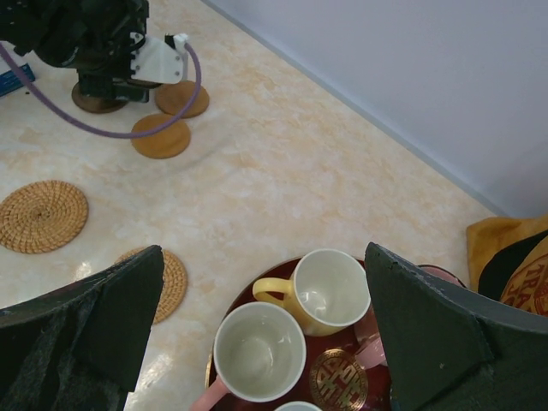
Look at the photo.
Query: Answer with one object name: which is farther from the gripper's fingertips, the woven coaster located at <44, 213> or the pink mug located at <370, 355>?
Result: woven coaster
Query: Could the fingertips reach the red tray located at <334, 383> by traveling at most 20 inches in a straight line? Reply YES or NO.
Result: YES
Query: how far and which way, in camera directions (left/right, up/down, forward/back), is the pale yellow handled mug located at <326, 291> from the red tray located at <334, 383>? Answer in inches. Roughly is fine. Count right and up and forward as positive.
Result: (+0, +4, +1)
